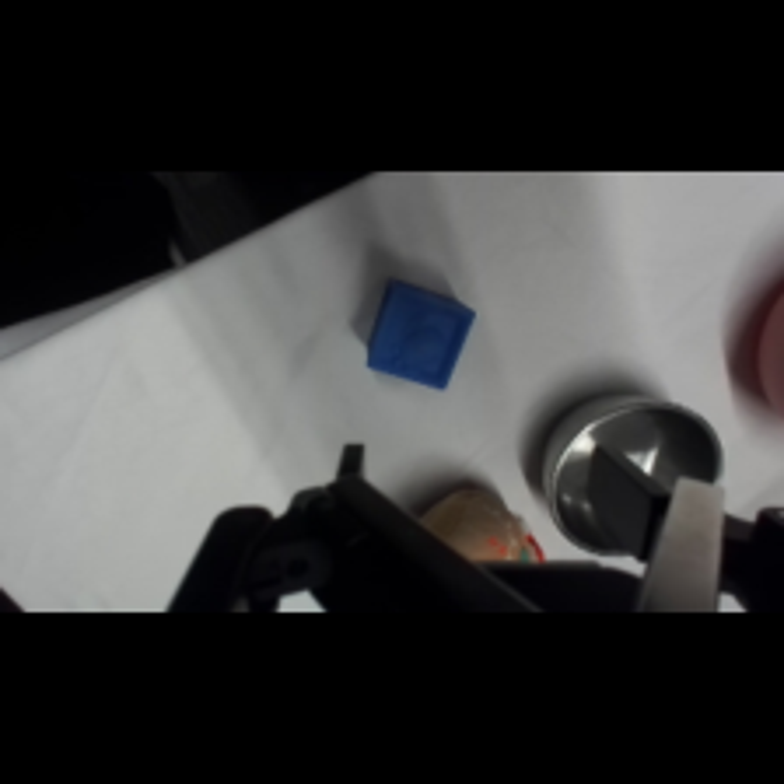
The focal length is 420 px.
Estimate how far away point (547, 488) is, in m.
0.32
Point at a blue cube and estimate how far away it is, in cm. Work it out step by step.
Pixel: (421, 330)
Opposite edges: (376, 320), (461, 352)
Size in pixels = sqrt((461 - 376)^2 + (352 - 320)^2) = 91 px
Real size ≈ 5.9 cm
Distance from the camera = focal length * real size / size in pixels = 420 * 5.9 / 91 = 27.2 cm
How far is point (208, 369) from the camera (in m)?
0.32
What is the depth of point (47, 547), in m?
0.36
